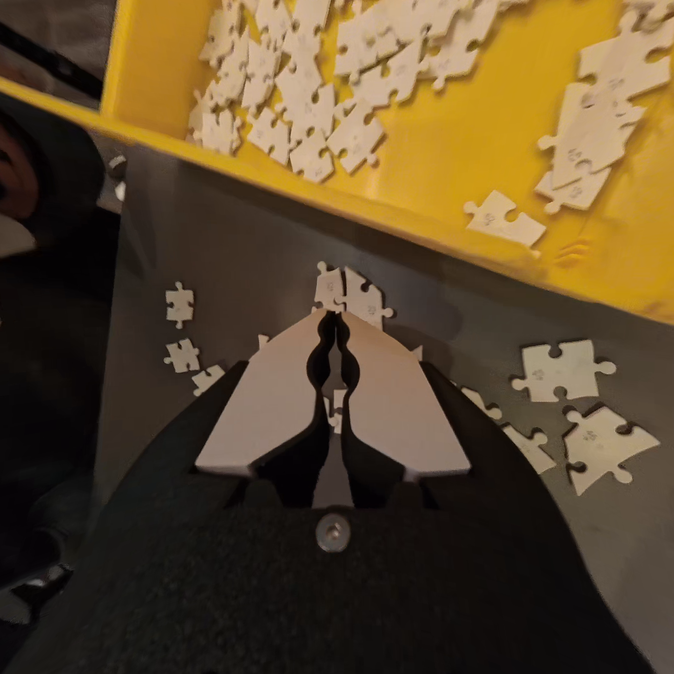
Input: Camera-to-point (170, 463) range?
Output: 64 millimetres
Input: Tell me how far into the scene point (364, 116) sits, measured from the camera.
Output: 157 millimetres
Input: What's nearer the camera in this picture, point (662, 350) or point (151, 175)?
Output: Point (662, 350)
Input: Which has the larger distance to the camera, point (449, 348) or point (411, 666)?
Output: Point (449, 348)
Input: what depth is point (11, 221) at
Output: 164 millimetres
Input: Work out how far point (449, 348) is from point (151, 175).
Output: 275 millimetres
